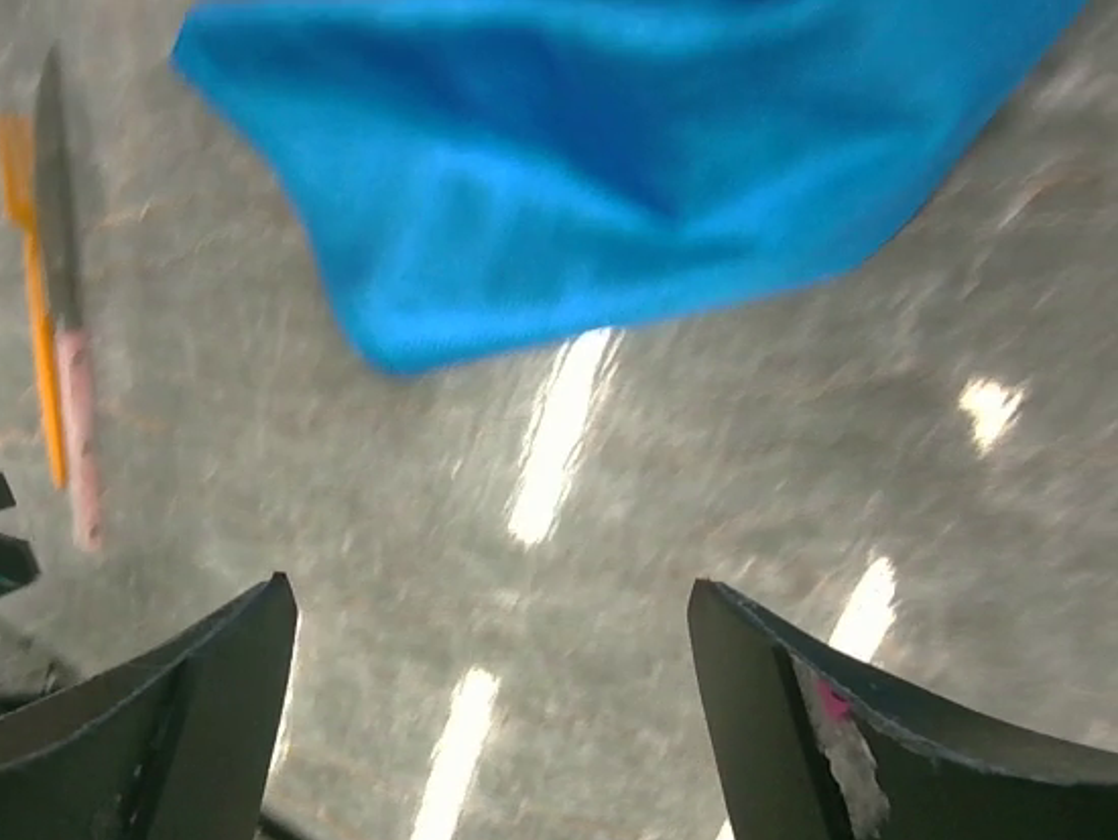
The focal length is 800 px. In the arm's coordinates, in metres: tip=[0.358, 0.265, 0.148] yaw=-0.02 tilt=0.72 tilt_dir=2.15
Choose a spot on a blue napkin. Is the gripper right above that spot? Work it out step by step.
Blue napkin: pixel (511, 169)
Spot straight below the gripper: (675, 443)
Gap right in the image ≈ -0.051 m
Gap up in the image ≈ 0.086 m
Image right, in the arm's axes = (cos(yaw), sin(yaw)) = (cos(-0.02), sin(-0.02)) = (1.000, -0.020)
Image up, in the arm's axes = (-sin(yaw), cos(yaw)) = (0.020, 1.000)
Move = gap right × image right + gap up × image up = -0.051 × (1.000, -0.020) + 0.086 × (0.020, 1.000) = (-0.049, 0.087) m
Goal = tip + move = (0.358, 0.265) + (-0.049, 0.087) = (0.309, 0.352) m
Distance to move = √((-0.049)² + 0.087²) = 0.100 m
Lined up (within 0.02 m)? 0.100 ≥ 0.02, so no
